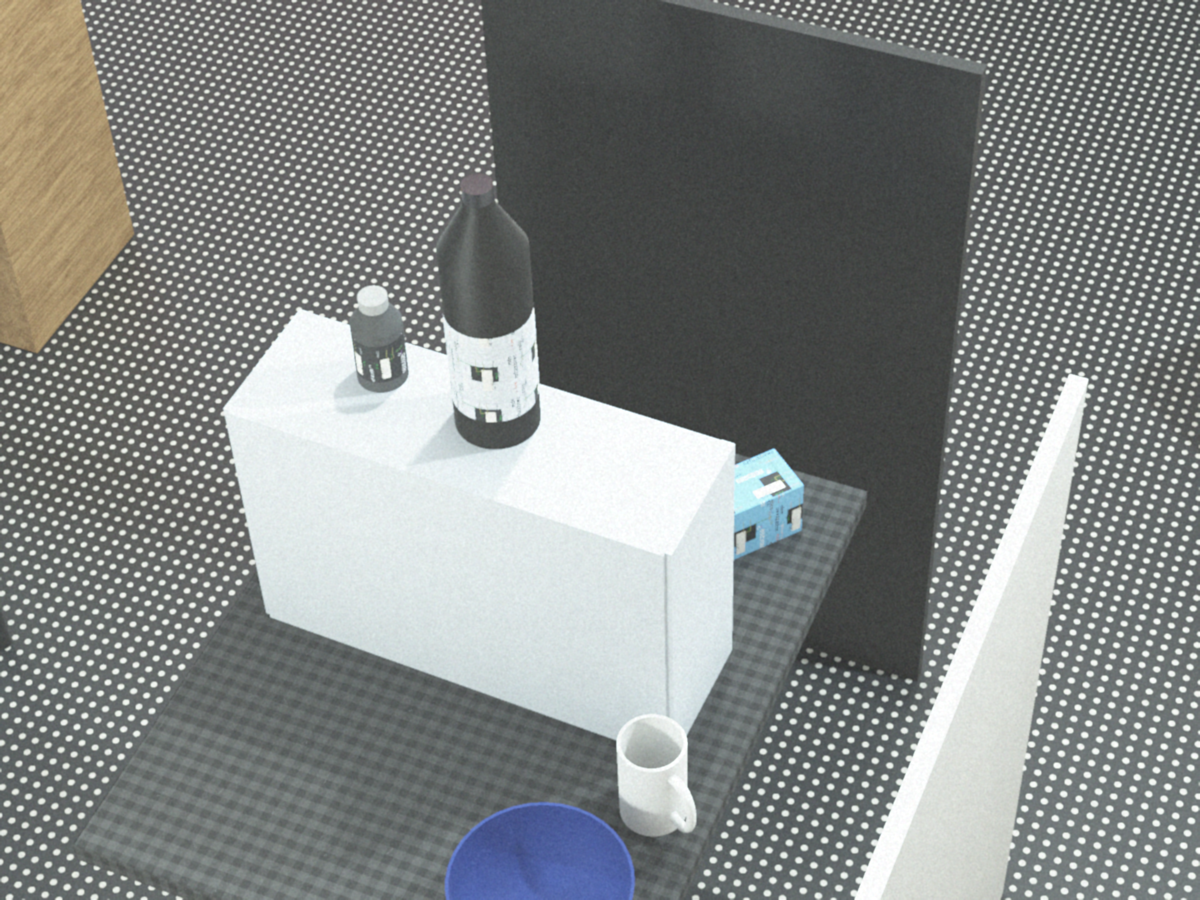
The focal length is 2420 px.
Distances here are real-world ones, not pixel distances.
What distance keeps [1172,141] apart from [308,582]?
2.292 metres

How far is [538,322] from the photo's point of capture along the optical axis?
331.6 cm

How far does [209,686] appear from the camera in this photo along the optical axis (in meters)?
2.643

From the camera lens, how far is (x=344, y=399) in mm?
2473

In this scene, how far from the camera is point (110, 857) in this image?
2496 mm

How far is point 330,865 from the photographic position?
2.481 metres

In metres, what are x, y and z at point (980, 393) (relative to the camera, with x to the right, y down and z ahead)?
(0.618, -0.092, 3.930)

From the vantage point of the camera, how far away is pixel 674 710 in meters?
2.500

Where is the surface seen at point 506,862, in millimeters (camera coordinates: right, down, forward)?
(-95, 418, 2450)

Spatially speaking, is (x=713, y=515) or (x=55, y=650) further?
(x=55, y=650)

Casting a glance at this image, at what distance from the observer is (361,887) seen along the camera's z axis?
2.461m

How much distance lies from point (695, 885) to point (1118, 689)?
27.60 inches

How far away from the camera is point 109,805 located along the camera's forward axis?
2540 mm

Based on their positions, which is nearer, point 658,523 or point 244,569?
point 658,523

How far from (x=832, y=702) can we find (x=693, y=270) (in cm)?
74.9

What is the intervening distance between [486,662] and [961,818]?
20.92 inches

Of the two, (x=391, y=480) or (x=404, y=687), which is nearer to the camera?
(x=391, y=480)

